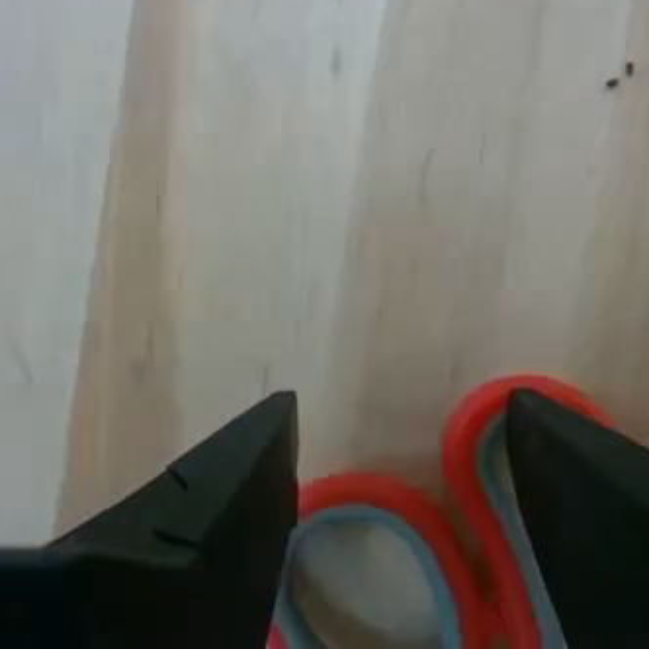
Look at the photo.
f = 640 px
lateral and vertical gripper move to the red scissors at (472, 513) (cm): 1.2 right; 1.9 down
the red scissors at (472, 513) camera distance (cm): 11.3
